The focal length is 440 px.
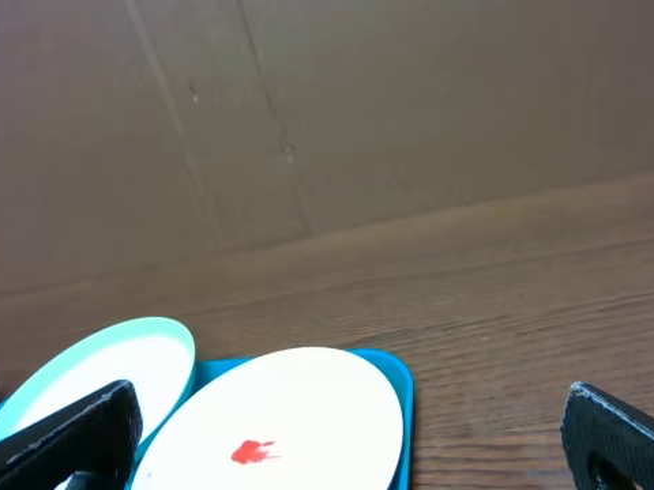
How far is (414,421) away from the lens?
0.302 meters

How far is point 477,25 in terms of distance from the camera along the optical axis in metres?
0.496

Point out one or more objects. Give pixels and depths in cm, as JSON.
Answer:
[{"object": "white plate", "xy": [277, 421], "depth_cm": 33.1}]

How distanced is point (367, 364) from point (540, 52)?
0.413m

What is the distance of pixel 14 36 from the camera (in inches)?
23.44

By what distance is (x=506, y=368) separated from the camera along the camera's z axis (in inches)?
12.53

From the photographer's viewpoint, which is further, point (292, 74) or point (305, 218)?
point (305, 218)

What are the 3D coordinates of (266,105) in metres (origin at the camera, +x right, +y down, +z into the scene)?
(-0.078, -0.182, 0.579)

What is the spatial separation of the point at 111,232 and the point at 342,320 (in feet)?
1.479

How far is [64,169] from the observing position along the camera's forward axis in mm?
668

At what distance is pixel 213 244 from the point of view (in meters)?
0.680

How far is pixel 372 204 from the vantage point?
610 millimetres

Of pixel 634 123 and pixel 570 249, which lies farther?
pixel 634 123

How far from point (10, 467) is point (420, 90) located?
547mm

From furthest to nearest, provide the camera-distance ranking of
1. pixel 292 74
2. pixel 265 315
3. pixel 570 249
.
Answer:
pixel 292 74
pixel 265 315
pixel 570 249

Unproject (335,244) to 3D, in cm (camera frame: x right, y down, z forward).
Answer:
(1.3, -0.1, 59.4)

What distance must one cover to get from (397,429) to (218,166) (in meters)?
0.462

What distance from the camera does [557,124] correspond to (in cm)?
52.3
